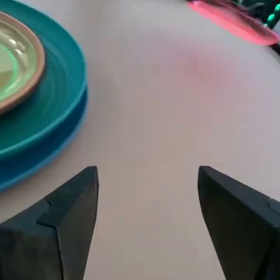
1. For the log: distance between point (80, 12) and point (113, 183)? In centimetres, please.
Roughly 31.0 centimetres.
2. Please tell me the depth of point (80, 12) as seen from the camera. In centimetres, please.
Estimated at 40.0 centimetres.
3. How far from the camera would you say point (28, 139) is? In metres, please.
It's roughly 0.168 metres from the lens.
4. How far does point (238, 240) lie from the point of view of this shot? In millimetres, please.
The depth is 78 millimetres.
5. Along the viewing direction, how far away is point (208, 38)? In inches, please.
Roughly 19.1 inches from the viewpoint.
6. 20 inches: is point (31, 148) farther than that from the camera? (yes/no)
no
